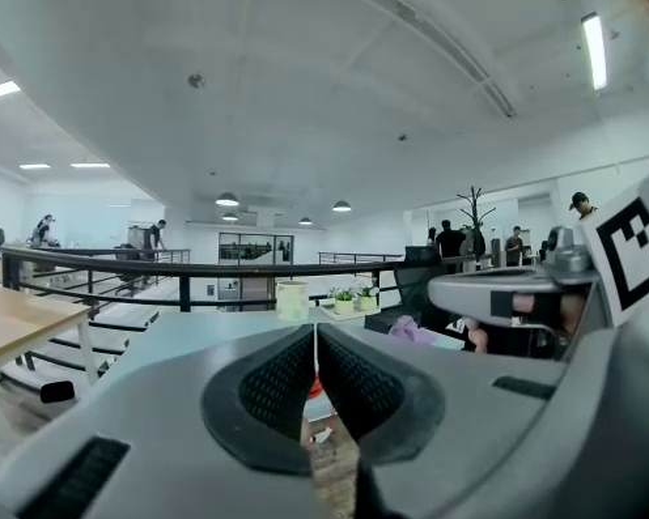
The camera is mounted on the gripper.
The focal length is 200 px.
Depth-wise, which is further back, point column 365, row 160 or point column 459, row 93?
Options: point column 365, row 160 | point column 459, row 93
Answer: point column 365, row 160
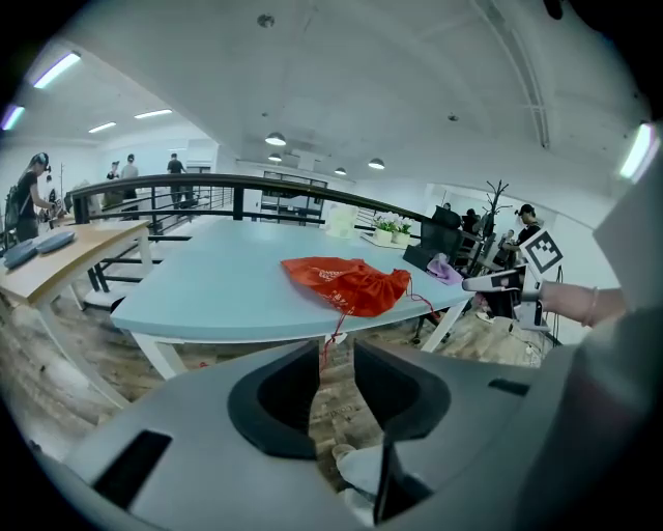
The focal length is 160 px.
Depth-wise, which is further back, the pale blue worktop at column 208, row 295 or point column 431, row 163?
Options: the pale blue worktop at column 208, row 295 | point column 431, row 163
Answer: point column 431, row 163
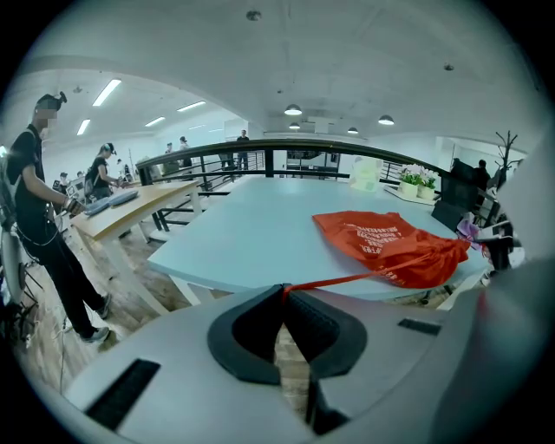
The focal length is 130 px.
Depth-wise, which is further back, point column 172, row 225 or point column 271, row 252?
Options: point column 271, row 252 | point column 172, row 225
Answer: point column 172, row 225
